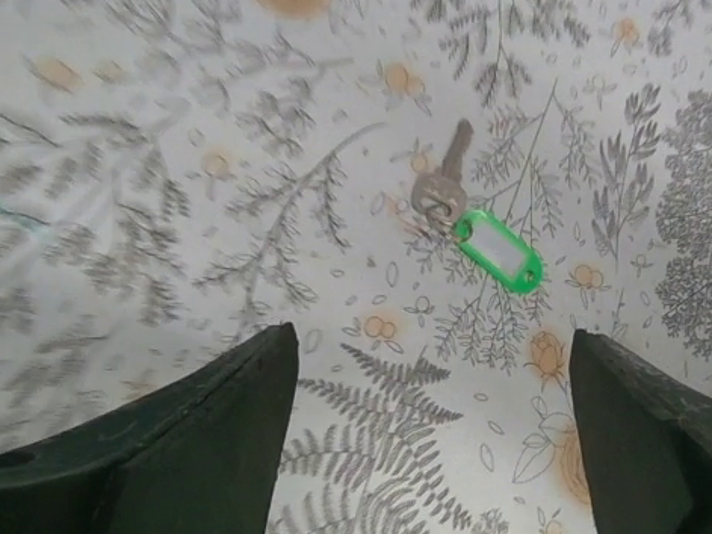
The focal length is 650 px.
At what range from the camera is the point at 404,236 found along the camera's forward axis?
29.2 cm

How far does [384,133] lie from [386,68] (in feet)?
0.107

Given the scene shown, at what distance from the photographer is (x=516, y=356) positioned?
0.294m

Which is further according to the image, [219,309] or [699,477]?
[219,309]

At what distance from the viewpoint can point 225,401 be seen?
0.103 meters

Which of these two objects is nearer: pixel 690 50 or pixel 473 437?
pixel 473 437

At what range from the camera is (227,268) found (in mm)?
271

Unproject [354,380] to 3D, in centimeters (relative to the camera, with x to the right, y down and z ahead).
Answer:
(0.0, 4.7, 27.5)

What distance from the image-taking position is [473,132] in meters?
0.310

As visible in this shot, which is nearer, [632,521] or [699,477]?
[699,477]

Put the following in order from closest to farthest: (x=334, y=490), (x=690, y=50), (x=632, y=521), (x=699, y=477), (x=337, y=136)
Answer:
(x=699, y=477), (x=632, y=521), (x=334, y=490), (x=337, y=136), (x=690, y=50)

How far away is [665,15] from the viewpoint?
355 millimetres

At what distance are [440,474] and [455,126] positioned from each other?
160mm

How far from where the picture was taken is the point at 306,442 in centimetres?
26.5

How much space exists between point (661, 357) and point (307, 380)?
7.03 inches

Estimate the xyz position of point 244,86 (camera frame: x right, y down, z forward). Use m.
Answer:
(-0.047, -0.077, 0.287)

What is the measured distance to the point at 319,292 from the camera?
27.8 centimetres

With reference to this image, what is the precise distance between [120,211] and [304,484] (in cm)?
12.9

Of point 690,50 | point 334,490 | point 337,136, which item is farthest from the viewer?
point 690,50

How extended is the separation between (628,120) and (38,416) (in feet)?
0.995

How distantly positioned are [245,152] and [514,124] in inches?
5.17

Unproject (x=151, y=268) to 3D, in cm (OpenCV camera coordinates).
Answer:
(-7.8, 0.1, 26.5)

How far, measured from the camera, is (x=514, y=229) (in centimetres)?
30.6
